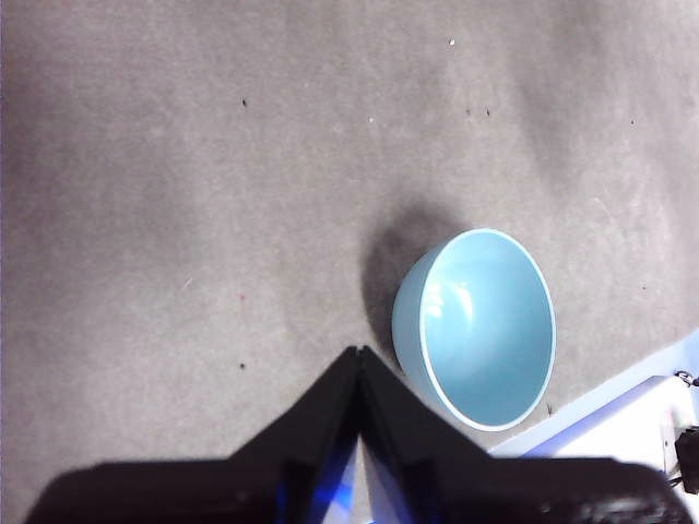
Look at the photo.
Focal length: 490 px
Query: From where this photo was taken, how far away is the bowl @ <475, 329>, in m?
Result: 0.353 m
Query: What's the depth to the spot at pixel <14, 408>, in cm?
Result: 20.5 cm
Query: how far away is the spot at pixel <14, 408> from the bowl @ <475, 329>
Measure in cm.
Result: 27.0 cm
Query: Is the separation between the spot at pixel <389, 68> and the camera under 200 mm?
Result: no
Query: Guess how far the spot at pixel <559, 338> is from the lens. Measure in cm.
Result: 42.8 cm
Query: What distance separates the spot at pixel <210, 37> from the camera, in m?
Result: 0.275 m
